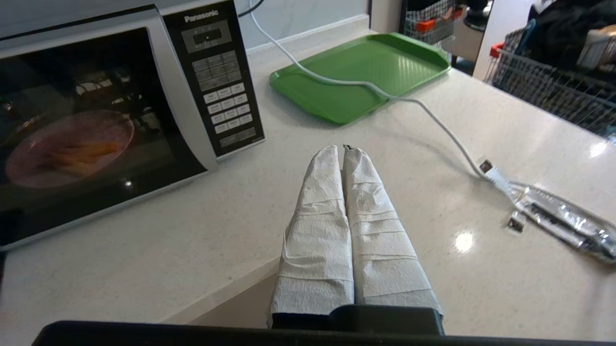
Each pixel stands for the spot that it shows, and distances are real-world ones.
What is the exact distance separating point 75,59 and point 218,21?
0.598 feet

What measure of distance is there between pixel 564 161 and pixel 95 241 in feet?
2.665

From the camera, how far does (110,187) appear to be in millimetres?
481

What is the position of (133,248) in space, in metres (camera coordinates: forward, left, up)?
(0.487, 0.278, -0.117)

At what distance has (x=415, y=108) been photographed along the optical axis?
0.709m

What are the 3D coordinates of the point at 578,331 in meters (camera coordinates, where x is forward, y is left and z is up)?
(0.369, -0.321, -0.188)

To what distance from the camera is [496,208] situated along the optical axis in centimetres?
49.1

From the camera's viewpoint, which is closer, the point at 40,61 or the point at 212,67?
the point at 40,61

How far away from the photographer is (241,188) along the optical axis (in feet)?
1.871

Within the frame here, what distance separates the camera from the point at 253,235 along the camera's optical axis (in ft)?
1.628

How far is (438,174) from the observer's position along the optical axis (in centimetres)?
55.6

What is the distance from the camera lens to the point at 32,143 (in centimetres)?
38.8

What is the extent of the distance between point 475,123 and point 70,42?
0.680m

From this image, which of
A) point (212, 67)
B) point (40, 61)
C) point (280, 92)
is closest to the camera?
point (40, 61)

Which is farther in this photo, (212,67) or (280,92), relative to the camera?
(280,92)

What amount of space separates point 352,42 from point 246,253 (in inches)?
29.68

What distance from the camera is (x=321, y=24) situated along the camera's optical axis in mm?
981

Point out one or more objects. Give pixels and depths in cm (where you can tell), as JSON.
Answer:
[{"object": "button panel", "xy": [222, 91], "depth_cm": 50.3}, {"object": "green tray", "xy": [361, 72], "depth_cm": 84.4}, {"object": "pale pink plate", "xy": [67, 149], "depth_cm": 41.2}, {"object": "white cable", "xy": [446, 129]}]
